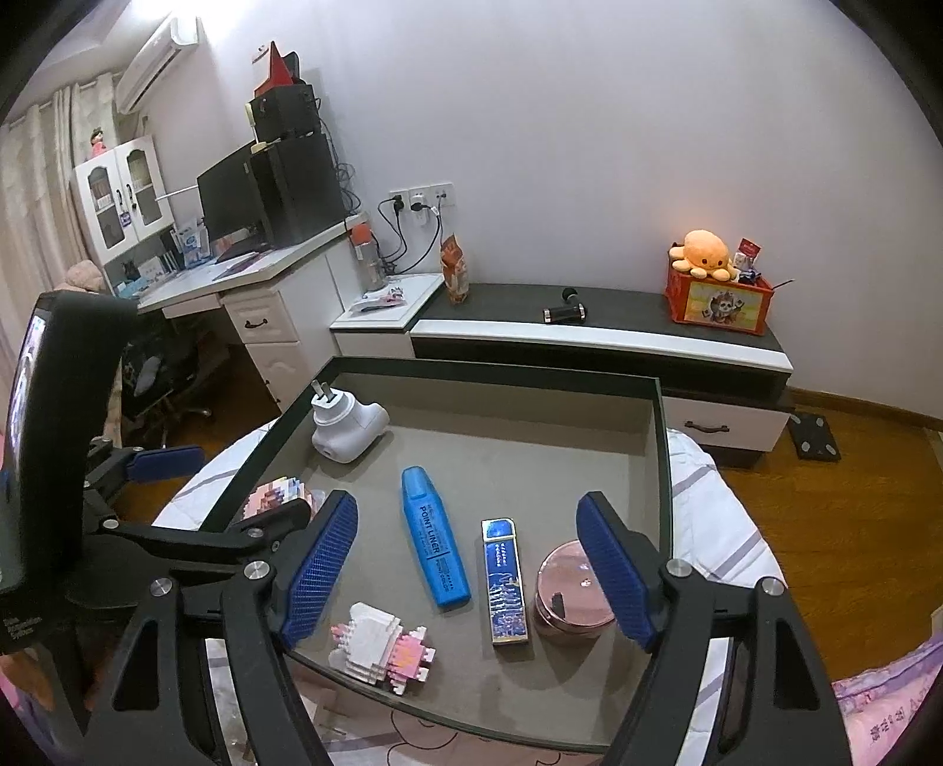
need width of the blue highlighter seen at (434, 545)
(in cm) I'd estimate 2.6 cm.
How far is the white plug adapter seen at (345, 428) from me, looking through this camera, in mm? The white plug adapter seen at (345, 428) sits about 271 mm away.
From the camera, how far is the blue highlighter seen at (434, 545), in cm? 20.8 cm from the camera.
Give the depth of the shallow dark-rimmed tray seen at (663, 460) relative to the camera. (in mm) 185 mm from the camera.
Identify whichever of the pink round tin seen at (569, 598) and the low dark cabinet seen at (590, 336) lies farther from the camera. The low dark cabinet is the more distant one.
